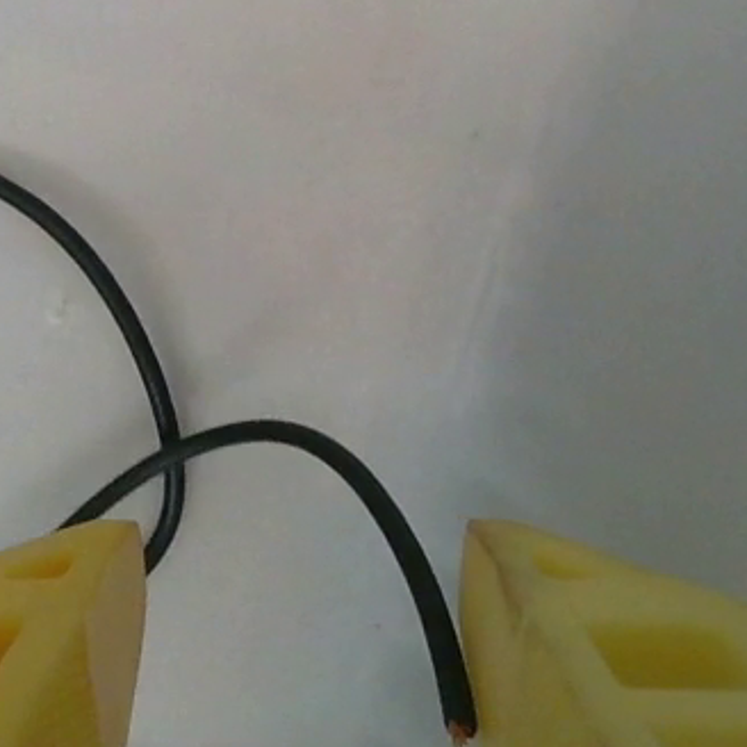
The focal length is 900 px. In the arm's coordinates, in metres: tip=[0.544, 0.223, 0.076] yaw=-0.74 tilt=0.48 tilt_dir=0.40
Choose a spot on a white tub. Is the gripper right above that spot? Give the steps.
White tub: at (490, 64)
Going straight down, the gripper lands at: (240, 452)
Gap right in the picture ≈ 0.040 m
Gap up in the picture ≈ 0.061 m
Picture right, in the arm's axes = (cos(yaw), sin(yaw)) = (cos(-0.74), sin(-0.74)) = (0.738, -0.674)
Picture up, in the arm's axes = (-sin(yaw), cos(yaw)) = (0.674, 0.738)
Move = gap right × picture right + gap up × picture up = 0.040 × (0.738, -0.674) + 0.061 × (0.674, 0.738) = (0.071, 0.018) m
Goal = tip + move = (0.544, 0.223) + (0.071, 0.018) = (0.615, 0.241) m
Length of the move = √(0.071² + 0.018²) = 0.073 m
Lined up (within 0.02 m)? 0.073 ≥ 0.02, so no
